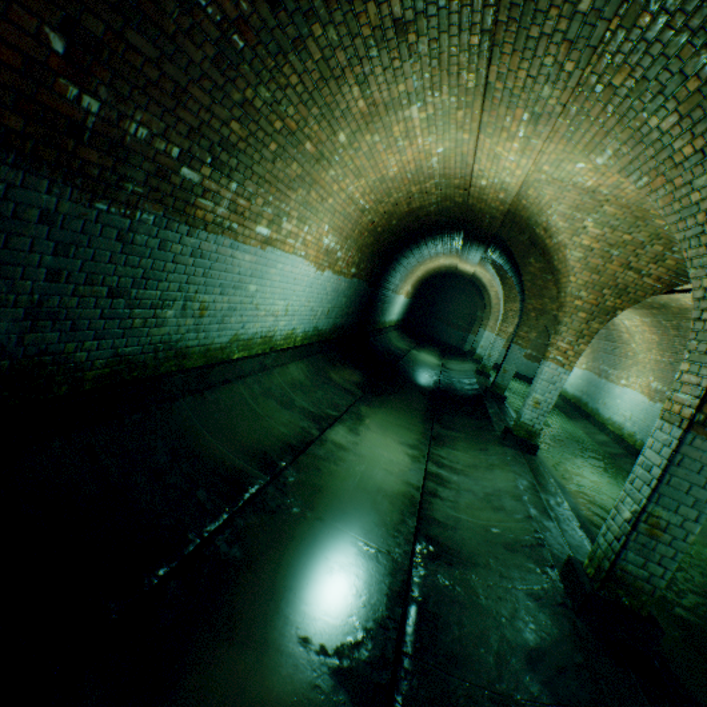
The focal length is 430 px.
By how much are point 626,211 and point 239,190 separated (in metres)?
5.60

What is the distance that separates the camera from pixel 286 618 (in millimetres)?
3102

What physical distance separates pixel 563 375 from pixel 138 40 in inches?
321

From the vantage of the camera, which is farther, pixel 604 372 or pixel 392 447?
pixel 604 372

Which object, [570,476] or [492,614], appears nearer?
[492,614]

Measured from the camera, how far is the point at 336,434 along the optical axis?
6846mm

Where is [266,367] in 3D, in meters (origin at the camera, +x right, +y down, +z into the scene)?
(-1.45, 0.23, 7.07)

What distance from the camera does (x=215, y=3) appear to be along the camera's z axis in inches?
107

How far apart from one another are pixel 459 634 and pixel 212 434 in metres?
3.04

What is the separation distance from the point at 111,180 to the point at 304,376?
549 centimetres

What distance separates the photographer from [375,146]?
5.84 meters

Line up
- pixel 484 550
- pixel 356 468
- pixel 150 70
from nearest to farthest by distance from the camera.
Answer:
1. pixel 150 70
2. pixel 484 550
3. pixel 356 468

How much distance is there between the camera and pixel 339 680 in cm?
281

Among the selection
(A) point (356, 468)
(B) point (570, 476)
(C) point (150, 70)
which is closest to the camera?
(C) point (150, 70)

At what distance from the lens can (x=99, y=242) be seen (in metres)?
3.05

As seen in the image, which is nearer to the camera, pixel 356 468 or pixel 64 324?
pixel 64 324

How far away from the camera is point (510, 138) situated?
532 centimetres

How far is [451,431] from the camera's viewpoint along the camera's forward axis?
9.14 m

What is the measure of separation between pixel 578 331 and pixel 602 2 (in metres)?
6.14

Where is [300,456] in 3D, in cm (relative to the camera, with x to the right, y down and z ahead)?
(-69, 135, 560)

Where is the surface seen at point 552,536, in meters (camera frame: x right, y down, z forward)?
(2.36, 2.16, 5.10)

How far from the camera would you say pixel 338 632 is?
125 inches

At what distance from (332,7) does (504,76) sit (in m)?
1.84
